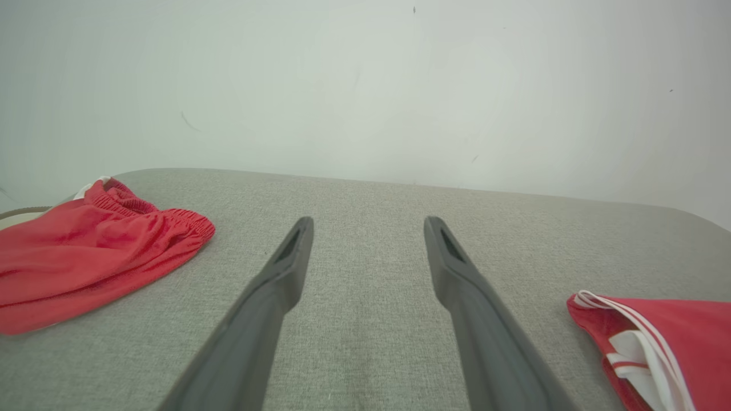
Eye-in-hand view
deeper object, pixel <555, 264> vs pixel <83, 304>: pixel <555, 264>
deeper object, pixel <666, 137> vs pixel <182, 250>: pixel <666, 137>
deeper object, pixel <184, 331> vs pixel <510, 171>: pixel <510, 171>
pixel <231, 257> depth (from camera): 238 mm
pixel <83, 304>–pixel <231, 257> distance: 97 mm
